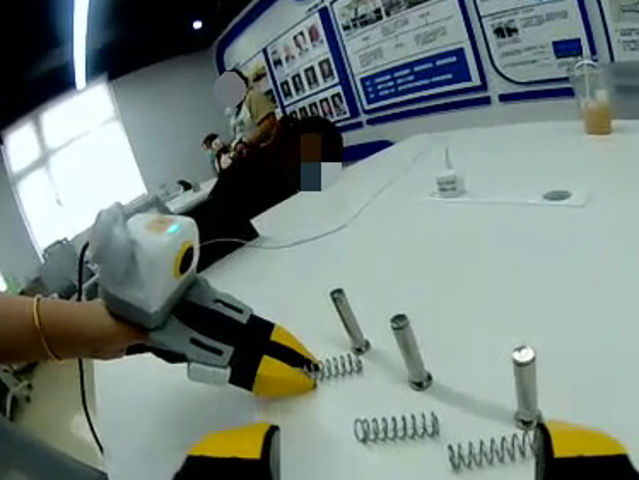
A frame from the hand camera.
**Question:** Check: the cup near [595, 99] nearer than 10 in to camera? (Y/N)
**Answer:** N.

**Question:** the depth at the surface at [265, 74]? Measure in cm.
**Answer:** 376.0 cm.

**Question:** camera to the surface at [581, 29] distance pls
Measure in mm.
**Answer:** 1322 mm.

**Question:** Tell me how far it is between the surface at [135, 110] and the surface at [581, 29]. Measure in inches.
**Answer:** 188.4 in.

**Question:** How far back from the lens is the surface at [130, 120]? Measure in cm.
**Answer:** 409.8 cm.

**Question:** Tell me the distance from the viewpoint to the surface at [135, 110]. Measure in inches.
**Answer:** 161.9 in.

